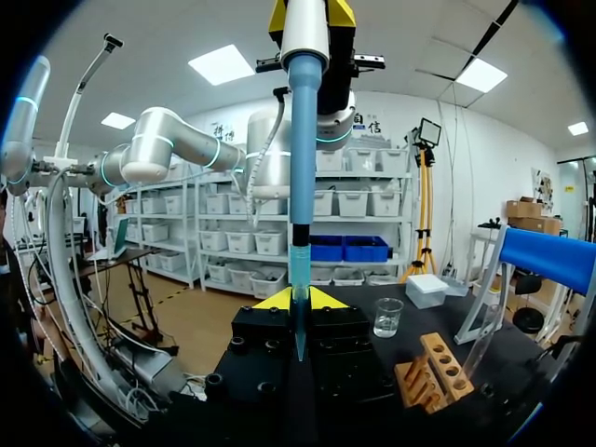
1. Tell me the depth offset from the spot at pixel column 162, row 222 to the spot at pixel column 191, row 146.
approx. -2.33 m
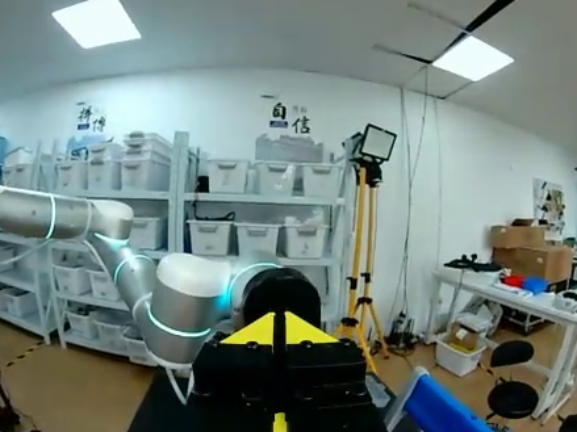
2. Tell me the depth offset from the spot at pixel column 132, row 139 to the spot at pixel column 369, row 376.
approx. -1.00 m
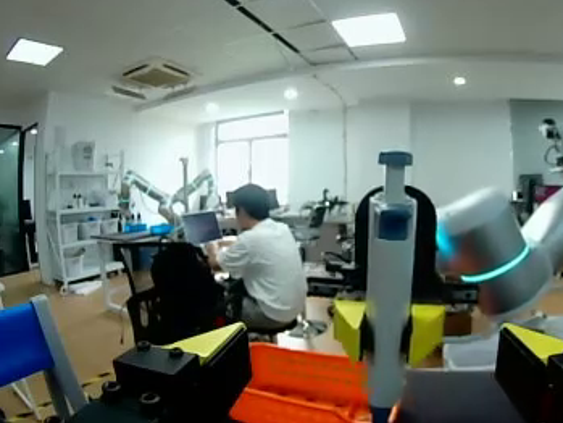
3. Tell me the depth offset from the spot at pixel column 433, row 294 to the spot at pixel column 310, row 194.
approx. 5.31 m
